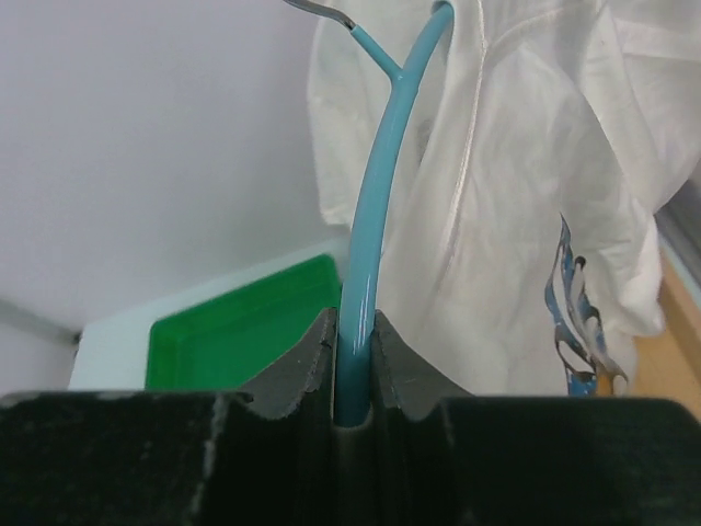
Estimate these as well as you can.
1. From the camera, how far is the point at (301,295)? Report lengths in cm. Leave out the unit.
77.0
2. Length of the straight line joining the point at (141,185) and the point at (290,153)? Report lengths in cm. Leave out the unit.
23.6
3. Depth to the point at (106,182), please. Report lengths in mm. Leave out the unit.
639
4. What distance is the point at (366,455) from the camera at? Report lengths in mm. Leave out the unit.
91
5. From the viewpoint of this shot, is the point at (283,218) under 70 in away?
Yes
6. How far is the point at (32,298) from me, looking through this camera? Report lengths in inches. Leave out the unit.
33.4
